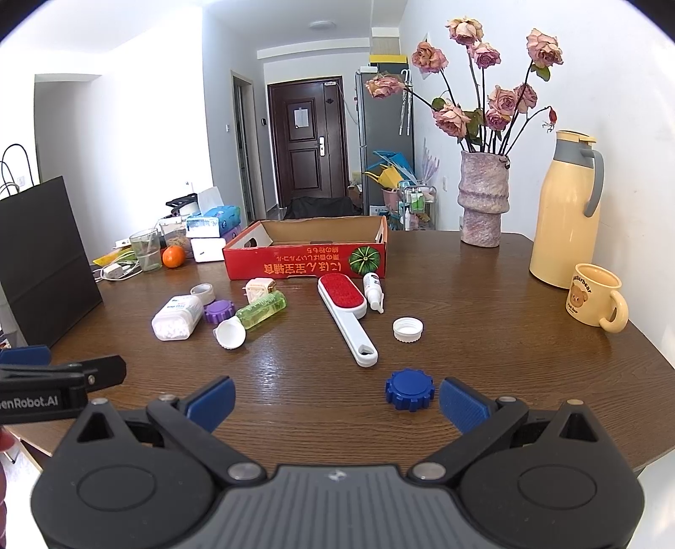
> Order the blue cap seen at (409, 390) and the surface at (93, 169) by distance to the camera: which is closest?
the blue cap seen at (409, 390)
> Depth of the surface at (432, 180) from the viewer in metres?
2.27 metres
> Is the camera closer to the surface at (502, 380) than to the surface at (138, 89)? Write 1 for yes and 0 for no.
1
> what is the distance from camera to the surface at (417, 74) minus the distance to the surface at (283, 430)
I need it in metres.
1.96 metres
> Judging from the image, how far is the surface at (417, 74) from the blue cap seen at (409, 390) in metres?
3.02 metres
